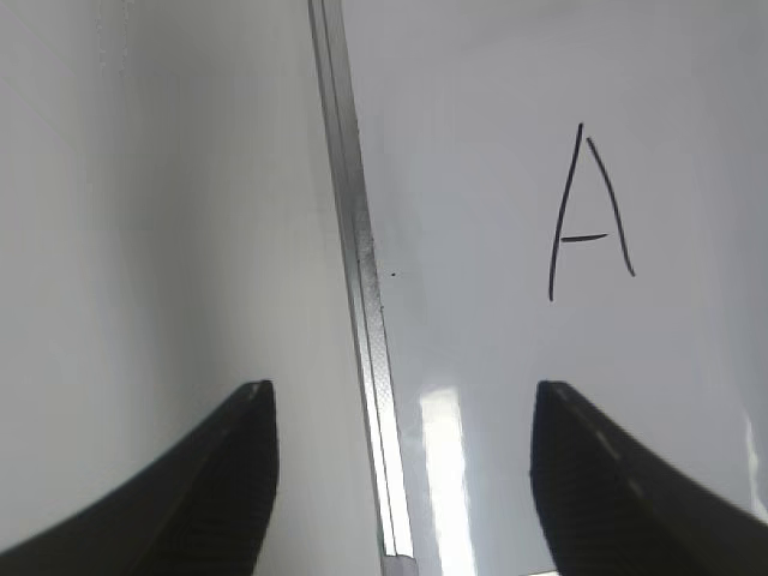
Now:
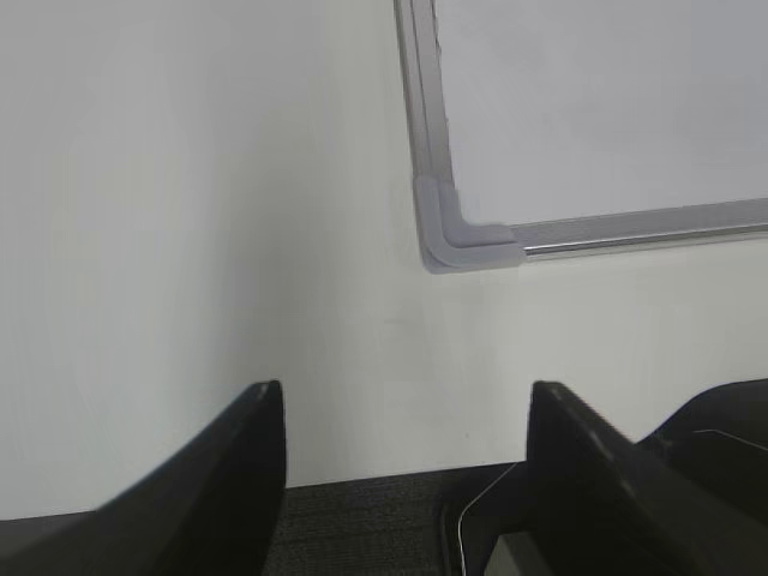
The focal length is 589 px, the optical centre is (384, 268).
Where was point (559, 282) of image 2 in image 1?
out of view
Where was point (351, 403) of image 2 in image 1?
out of view
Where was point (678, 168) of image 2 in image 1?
hidden
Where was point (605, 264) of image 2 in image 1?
out of view
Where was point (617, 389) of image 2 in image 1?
out of view
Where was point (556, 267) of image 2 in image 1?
out of view
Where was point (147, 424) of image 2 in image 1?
out of view
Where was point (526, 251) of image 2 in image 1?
out of view
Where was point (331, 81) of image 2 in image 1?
[301, 455]
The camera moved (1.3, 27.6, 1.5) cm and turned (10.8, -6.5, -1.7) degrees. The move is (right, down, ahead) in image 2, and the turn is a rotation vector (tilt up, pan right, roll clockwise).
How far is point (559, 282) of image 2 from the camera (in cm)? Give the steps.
Match in image 1: out of view, so can't triangulate
Depth: about 29.3 cm
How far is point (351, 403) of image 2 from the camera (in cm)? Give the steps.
Match in image 1: out of view, so can't triangulate
Depth: about 28.7 cm
